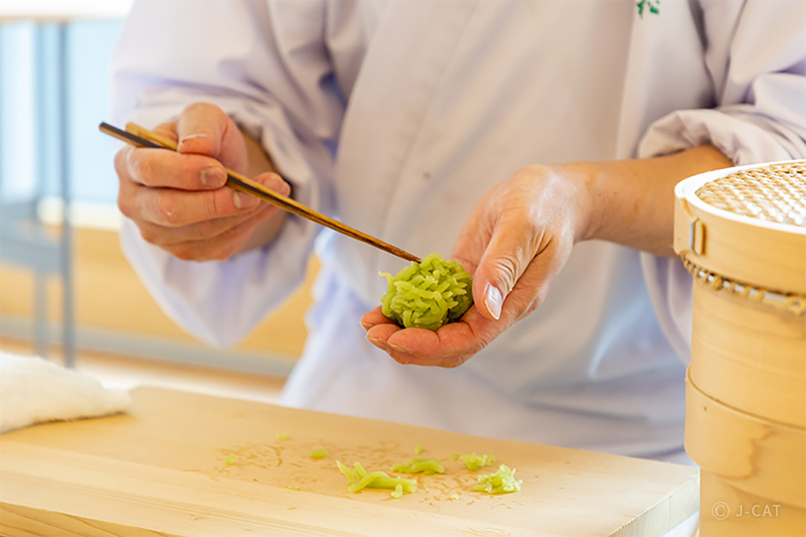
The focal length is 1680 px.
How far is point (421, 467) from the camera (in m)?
0.835
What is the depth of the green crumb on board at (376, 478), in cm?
81.2
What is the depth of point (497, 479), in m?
0.813
